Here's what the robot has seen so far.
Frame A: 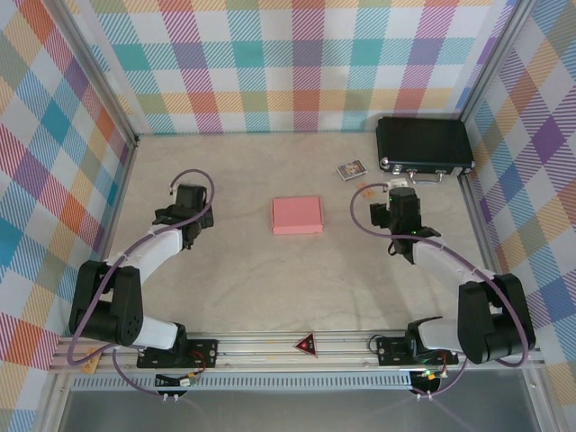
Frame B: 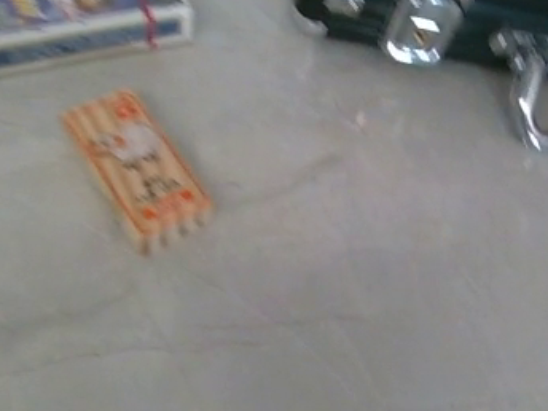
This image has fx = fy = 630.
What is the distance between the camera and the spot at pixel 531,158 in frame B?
~0.270 m
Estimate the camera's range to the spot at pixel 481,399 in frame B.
~0.211 m
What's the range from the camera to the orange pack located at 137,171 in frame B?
~0.224 m
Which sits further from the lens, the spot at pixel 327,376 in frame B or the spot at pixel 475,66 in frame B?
The spot at pixel 475,66 in frame B
